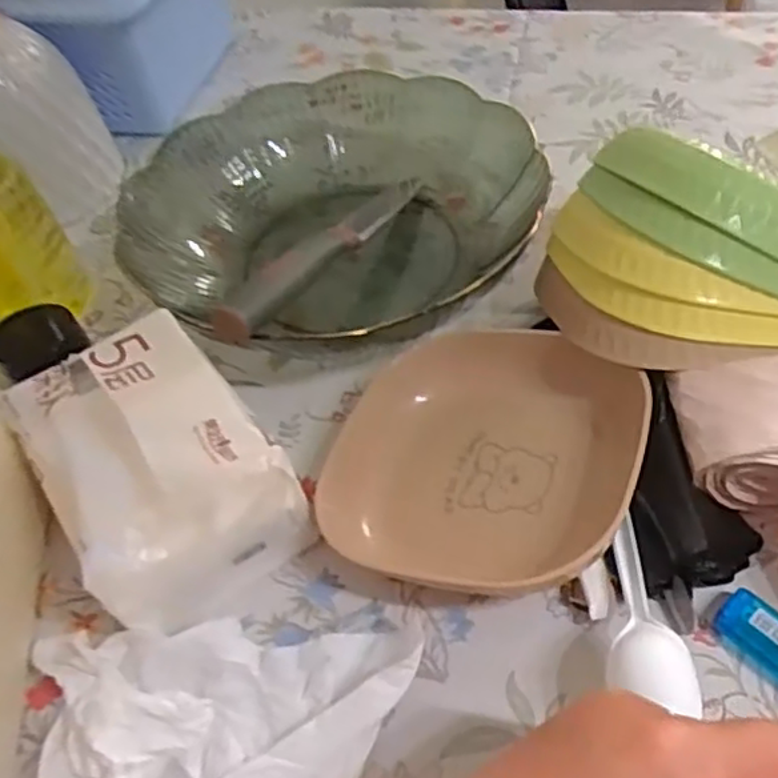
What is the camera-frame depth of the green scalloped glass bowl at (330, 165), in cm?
47.6
